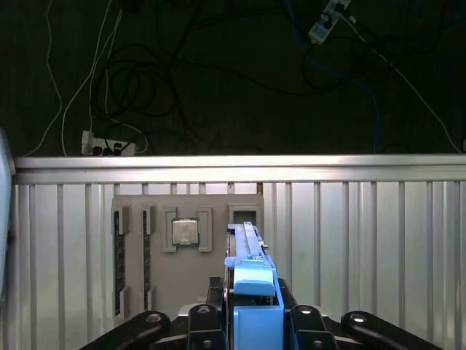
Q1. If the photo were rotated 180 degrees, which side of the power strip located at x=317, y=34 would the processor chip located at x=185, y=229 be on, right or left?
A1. right

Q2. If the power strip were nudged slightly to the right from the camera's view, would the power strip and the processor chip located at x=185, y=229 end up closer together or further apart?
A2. further apart

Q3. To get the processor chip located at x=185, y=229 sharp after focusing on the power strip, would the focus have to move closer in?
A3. yes

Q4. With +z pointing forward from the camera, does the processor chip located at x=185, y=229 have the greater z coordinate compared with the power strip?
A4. no

